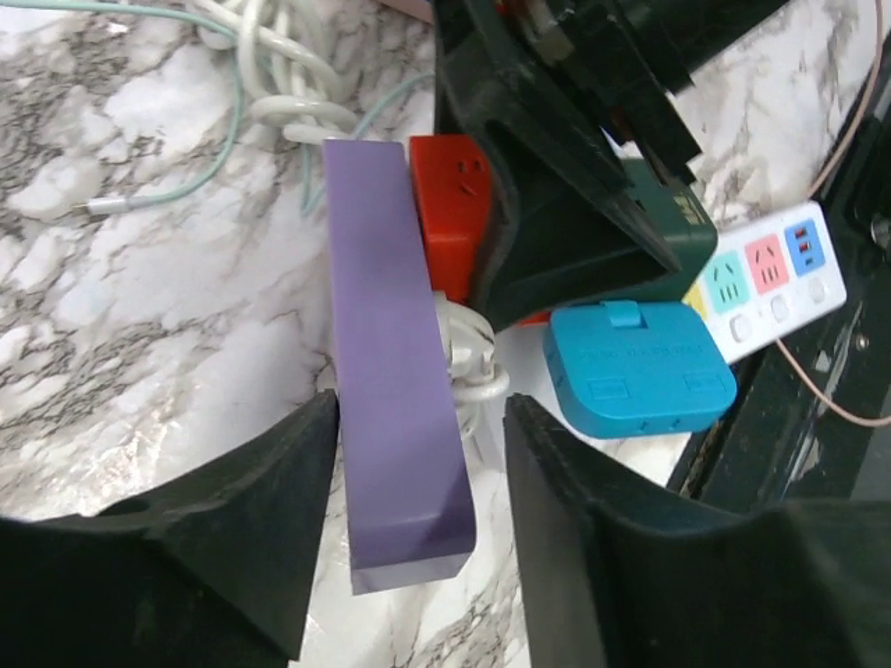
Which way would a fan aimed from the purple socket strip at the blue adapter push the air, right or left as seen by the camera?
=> right
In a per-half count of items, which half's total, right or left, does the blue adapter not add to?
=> left
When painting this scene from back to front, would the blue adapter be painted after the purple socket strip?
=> no
